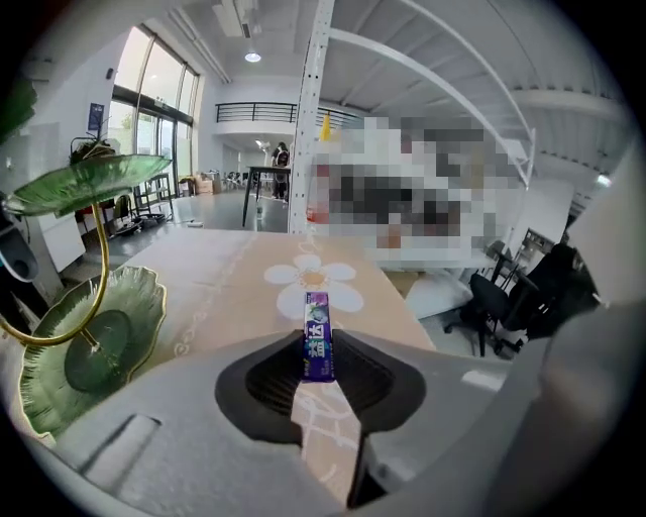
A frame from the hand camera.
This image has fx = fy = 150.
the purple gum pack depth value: 0.101 m
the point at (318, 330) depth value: 0.105 m
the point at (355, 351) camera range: 0.078 m
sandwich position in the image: No sandwich in this image
